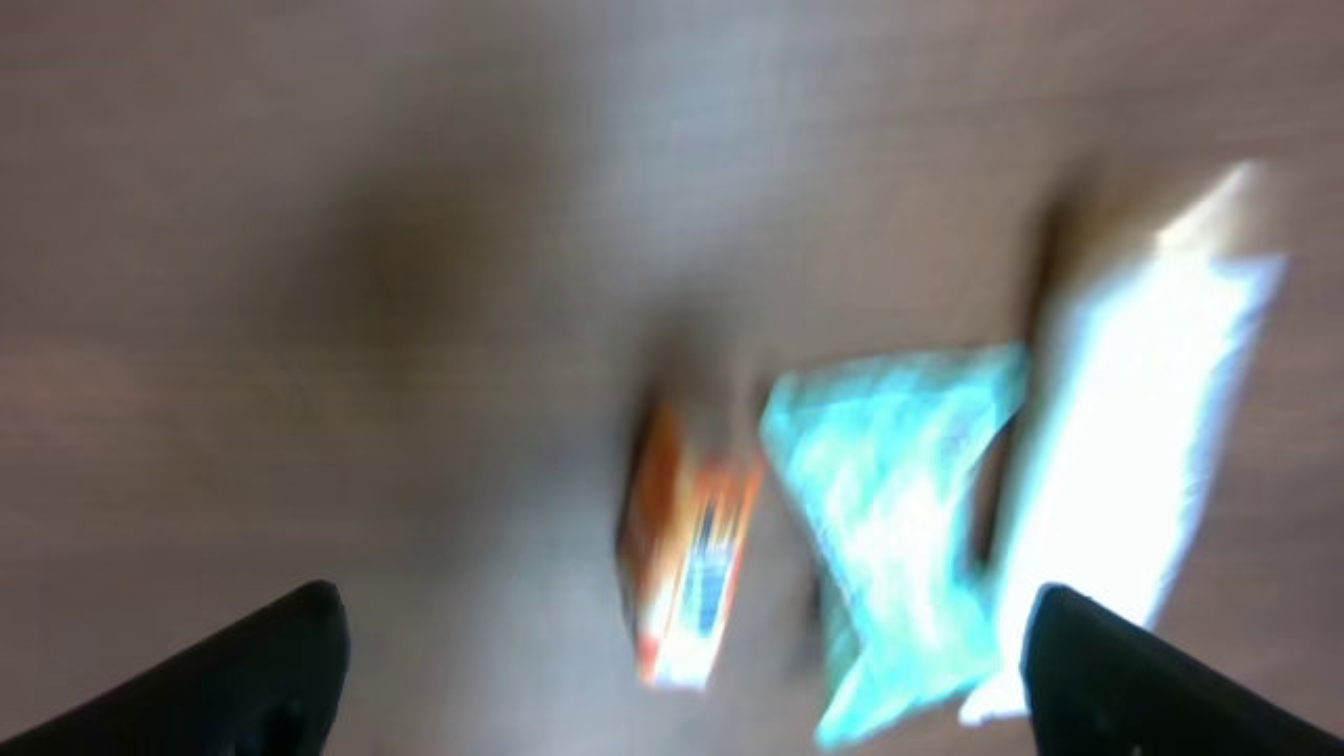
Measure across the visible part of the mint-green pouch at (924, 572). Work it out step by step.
True size ~ 12.3 cm
Opposite edges: (886, 357), (947, 696)
Size in the image = sqrt((947 - 886)**2 + (696 - 357)**2) = 344 px
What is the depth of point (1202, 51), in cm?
20.7
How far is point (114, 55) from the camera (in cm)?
17.1
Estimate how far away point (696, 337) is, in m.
0.216
